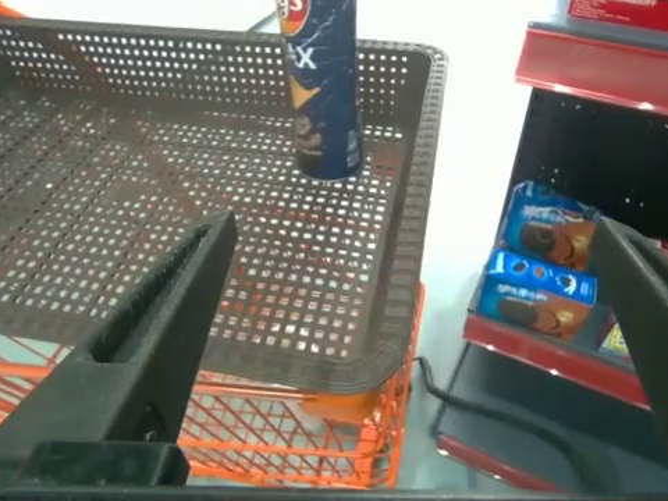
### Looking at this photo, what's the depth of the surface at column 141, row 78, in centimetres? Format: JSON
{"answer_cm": 51.3}

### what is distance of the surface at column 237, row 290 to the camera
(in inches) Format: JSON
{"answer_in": 14.1}

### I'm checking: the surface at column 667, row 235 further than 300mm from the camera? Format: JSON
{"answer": true}

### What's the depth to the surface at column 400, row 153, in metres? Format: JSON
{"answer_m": 0.435}

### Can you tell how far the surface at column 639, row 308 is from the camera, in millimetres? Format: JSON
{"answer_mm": 99}

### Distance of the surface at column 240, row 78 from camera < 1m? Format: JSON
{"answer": true}

